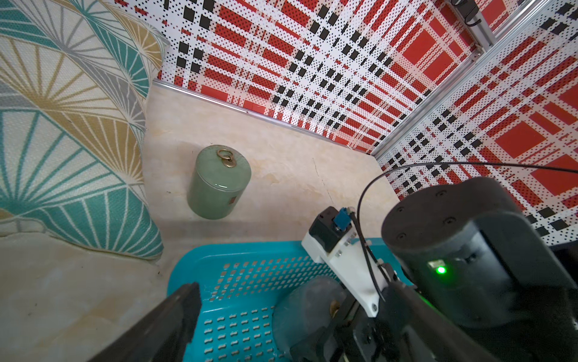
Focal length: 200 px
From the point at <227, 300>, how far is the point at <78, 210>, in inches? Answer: Around 7.4 in.
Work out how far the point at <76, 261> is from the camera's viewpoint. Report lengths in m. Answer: Maybe 0.224 m.
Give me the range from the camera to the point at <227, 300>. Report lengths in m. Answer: Roughly 0.269 m.
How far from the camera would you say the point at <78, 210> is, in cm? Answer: It's 15.9 cm away.
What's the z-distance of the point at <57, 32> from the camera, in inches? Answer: I'd say 8.0 in.
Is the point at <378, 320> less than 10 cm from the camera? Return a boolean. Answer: False
